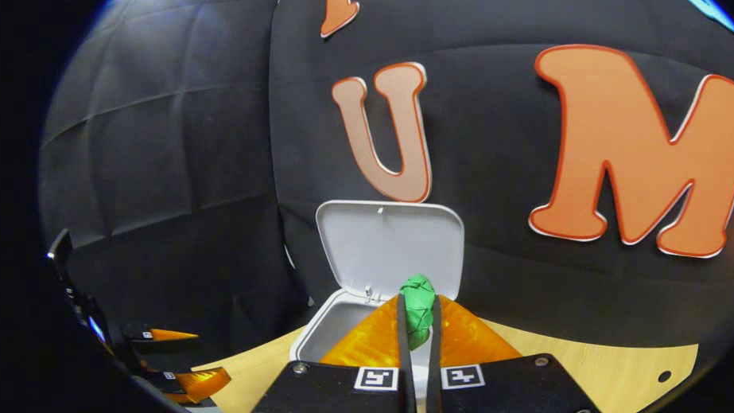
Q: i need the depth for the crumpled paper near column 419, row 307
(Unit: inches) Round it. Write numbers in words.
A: Five inches
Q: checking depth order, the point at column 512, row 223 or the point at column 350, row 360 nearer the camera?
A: The point at column 350, row 360
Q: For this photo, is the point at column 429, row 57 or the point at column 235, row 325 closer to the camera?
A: The point at column 429, row 57
